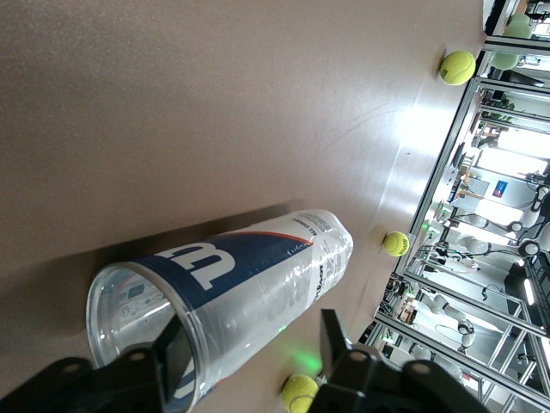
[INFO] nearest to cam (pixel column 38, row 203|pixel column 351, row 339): Pixel column 38, row 203
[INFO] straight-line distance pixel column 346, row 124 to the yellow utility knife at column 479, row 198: Can't see any yellow utility knife
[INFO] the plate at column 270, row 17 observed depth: No plate visible
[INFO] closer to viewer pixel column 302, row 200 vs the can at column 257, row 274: The can at column 257, row 274
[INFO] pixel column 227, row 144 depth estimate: 20.9cm
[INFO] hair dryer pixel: No hair dryer in this image
